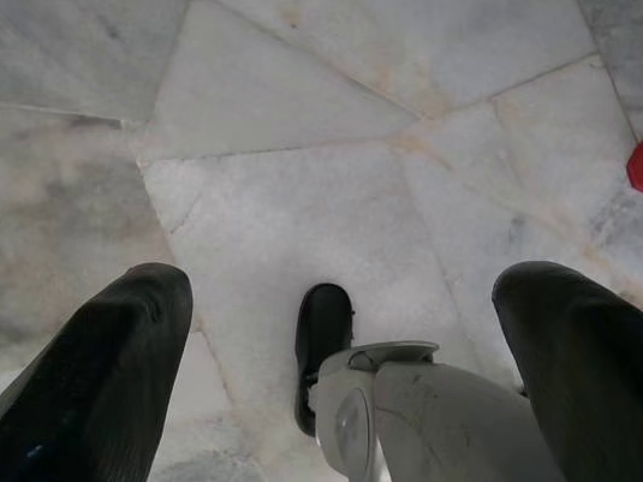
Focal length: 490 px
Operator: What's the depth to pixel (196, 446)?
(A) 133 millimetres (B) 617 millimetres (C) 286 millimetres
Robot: B
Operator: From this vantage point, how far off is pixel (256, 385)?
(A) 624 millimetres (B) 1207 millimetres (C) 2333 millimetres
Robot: A
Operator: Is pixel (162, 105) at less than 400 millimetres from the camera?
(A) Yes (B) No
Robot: B
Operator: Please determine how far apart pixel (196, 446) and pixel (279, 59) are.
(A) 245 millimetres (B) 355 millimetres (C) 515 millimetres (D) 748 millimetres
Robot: C
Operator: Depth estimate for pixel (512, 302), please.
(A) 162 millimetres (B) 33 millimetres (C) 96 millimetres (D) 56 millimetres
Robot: C
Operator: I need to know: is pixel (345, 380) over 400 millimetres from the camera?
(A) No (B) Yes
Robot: A
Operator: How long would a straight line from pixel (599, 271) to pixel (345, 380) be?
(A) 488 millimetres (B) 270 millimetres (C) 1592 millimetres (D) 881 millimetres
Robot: A
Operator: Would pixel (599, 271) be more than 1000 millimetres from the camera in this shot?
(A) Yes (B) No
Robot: B
